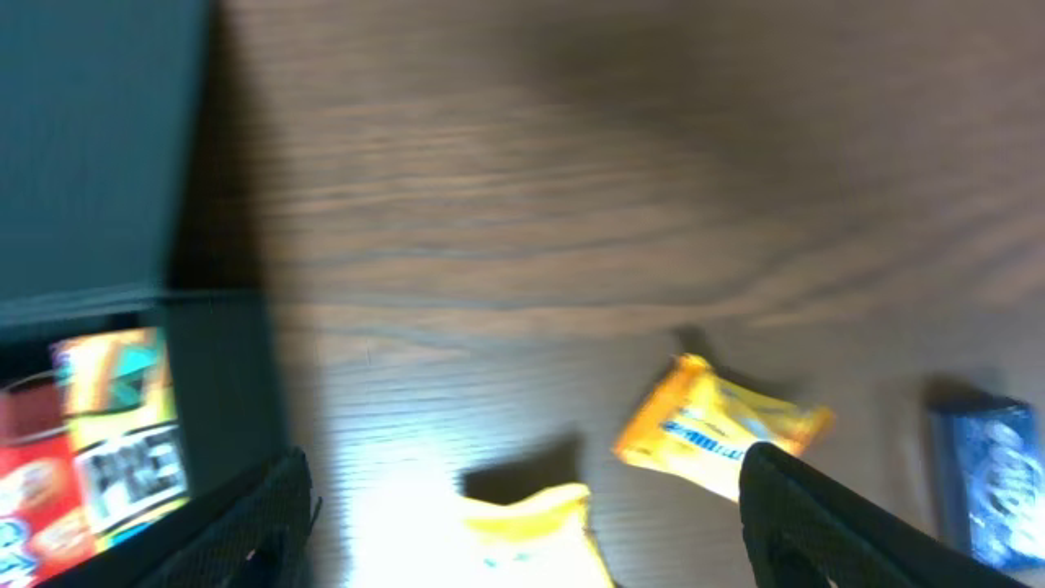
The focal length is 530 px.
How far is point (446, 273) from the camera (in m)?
0.263
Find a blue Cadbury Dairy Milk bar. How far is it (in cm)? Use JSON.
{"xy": [985, 432], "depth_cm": 24.7}
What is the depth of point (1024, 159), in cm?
26.3
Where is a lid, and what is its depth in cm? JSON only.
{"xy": [103, 56], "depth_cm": 22.8}
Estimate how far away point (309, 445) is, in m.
0.265
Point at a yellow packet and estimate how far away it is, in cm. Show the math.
Location: (702, 418)
Edges: (702, 485), (741, 388)
Span in the image = √((741 − 702)² + (485 − 388)²) = 105 px
Physical span ≈ 4.9 cm
Distance = focal length × physical span / span in the image = 530 × 4.9 / 105 = 24.7 cm
